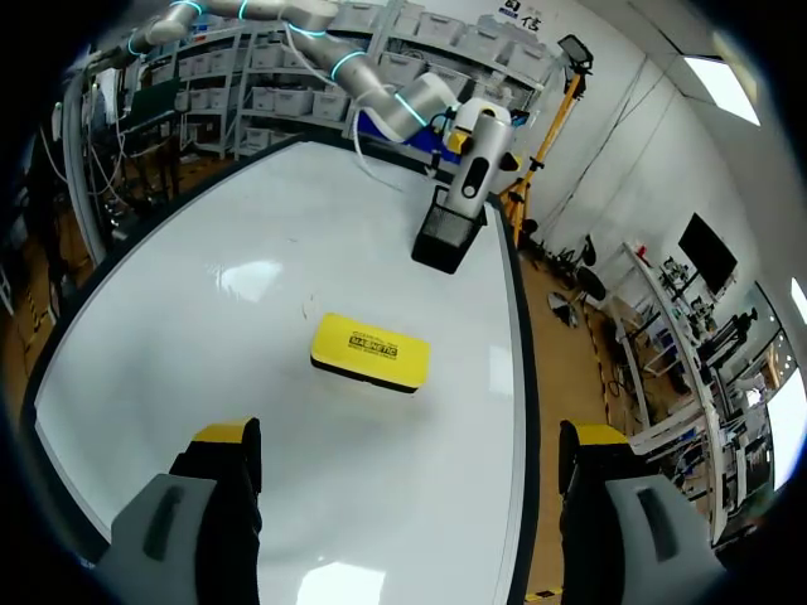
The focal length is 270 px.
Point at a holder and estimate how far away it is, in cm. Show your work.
Pixel: (447, 233)
Edge pixels: (423, 221), (473, 240)
Span in the image = sqrt((473 - 423)**2 + (240 - 221)**2) = 53 px
True span ~ 7.2 cm
Depth = focal length * true span / span in the image = 270 * 7.2 / 53 = 36.7 cm
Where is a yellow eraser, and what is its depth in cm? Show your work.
Pixel: (354, 349)
Edge pixels: (316, 337), (426, 371)
Span in the image = sqrt((426 - 316)**2 + (371 - 337)**2) = 115 px
True span ~ 10.7 cm
Depth = focal length * true span / span in the image = 270 * 10.7 / 115 = 25.1 cm
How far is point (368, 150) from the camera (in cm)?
66.4
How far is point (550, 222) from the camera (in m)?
2.250
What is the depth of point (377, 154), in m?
0.660
